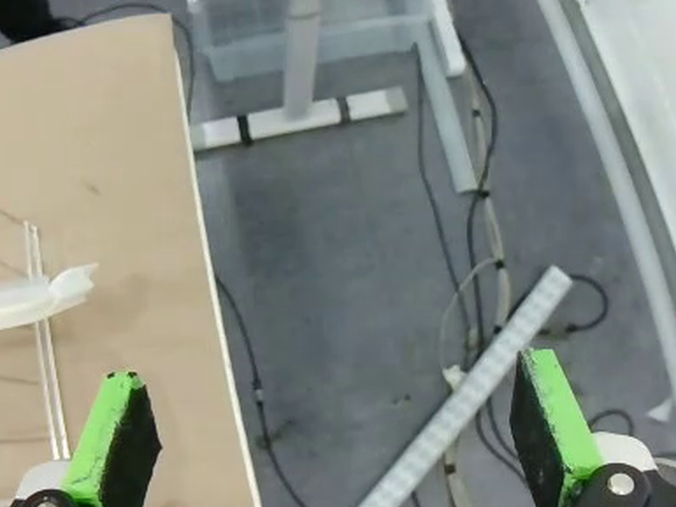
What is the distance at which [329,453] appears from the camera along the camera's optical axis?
1.28m

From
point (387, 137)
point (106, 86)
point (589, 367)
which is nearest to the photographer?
point (106, 86)

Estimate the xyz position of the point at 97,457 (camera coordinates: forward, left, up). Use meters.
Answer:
(0.105, 0.043, -0.036)

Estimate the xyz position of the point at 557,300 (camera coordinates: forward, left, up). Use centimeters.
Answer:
(140.5, -50.3, -11.1)

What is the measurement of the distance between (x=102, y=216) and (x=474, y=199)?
1142mm

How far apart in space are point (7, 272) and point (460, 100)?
130.2 centimetres

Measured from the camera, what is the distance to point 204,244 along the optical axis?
0.46 meters

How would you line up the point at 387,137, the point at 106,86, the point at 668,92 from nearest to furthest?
the point at 106,86 → the point at 668,92 → the point at 387,137

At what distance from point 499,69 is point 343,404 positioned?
93.7 cm

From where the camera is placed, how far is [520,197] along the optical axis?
1477mm

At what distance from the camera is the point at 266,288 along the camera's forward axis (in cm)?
136.5

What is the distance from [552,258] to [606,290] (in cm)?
15.9

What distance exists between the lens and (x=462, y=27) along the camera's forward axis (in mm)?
1608

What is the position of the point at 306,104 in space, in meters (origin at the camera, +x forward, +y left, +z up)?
(1.381, 0.071, 0.329)

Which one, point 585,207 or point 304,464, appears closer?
point 304,464

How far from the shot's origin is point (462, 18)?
161.8 centimetres

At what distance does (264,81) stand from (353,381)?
0.74m

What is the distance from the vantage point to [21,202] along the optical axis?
453mm

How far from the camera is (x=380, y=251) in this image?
1.41m

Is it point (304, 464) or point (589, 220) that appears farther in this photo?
point (589, 220)

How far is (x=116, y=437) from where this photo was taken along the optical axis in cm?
11.1

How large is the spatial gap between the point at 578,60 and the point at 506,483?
106.7 cm
